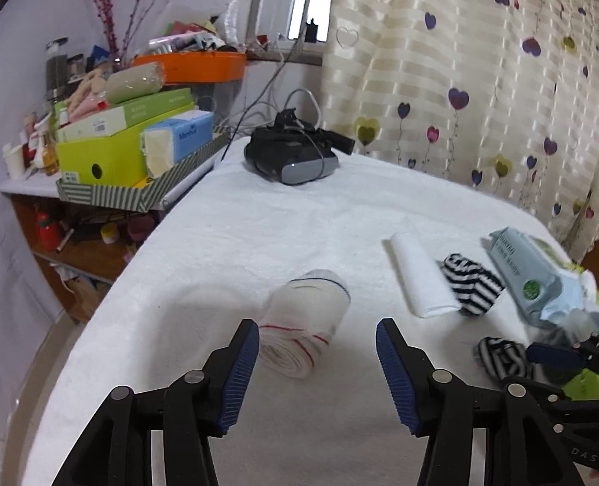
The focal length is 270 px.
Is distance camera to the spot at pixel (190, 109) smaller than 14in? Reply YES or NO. NO
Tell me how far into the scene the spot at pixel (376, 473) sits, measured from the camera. About 111mm from the camera.
